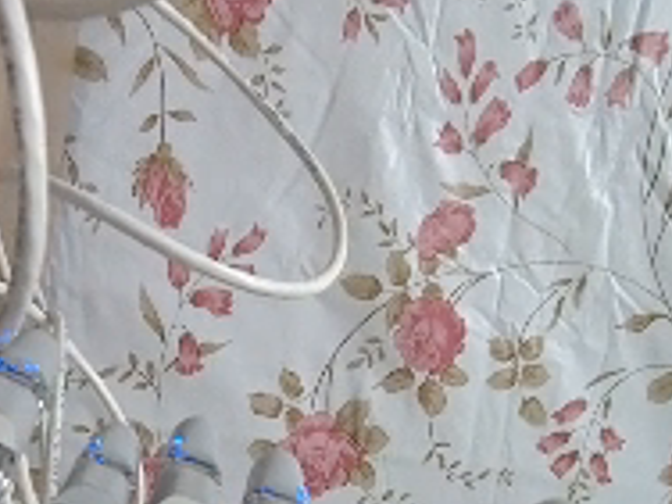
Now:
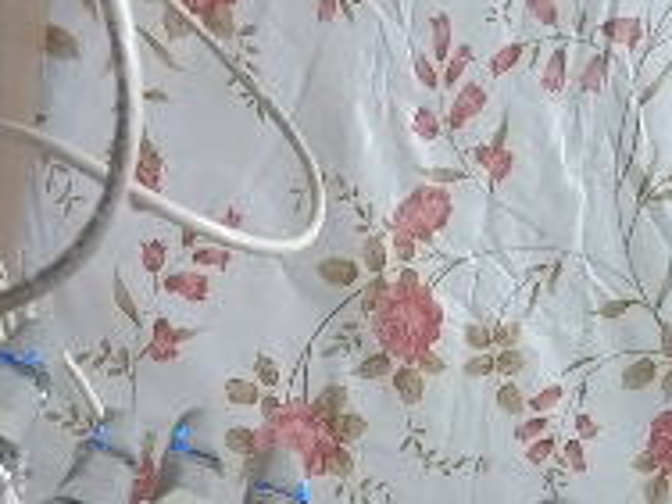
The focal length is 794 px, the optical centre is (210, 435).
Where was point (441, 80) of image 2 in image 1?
[466, 96]
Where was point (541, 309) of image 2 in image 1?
[566, 323]
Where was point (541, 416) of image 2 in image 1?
[564, 429]
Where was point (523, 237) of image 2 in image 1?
[548, 252]
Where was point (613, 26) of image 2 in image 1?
[639, 41]
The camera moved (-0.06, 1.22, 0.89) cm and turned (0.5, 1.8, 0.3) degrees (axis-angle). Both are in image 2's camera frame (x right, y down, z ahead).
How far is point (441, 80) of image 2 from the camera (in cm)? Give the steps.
In image 1: (466, 96)
Lens distortion: small, but non-square pixels can throw off triangulation
Depth ≈ 50.4 cm
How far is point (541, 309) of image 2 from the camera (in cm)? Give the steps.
In image 1: (566, 323)
Lens distortion: small, but non-square pixels can throw off triangulation
Depth ≈ 54.1 cm
